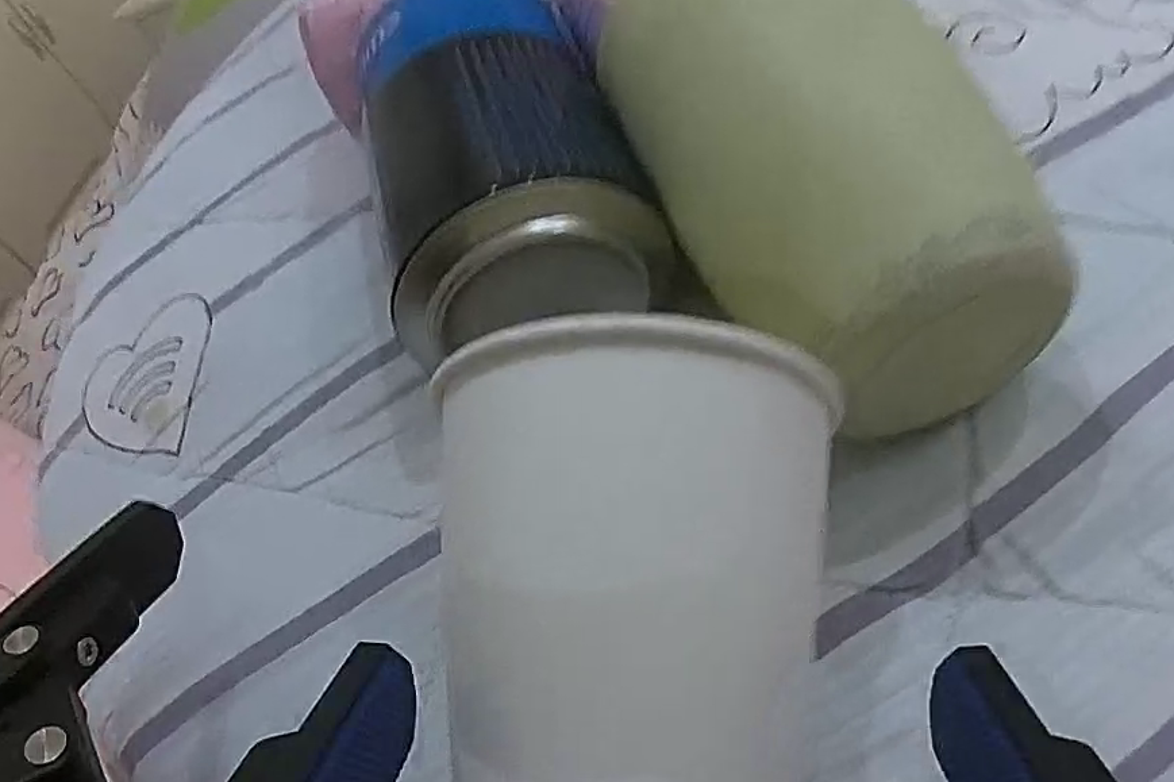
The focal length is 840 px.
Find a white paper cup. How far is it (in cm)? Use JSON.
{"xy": [634, 472], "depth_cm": 11.5}
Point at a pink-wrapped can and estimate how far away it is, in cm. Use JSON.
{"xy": [342, 2], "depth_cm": 21.6}
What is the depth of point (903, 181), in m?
0.13
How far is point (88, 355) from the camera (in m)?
0.26
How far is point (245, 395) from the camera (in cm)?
22.5
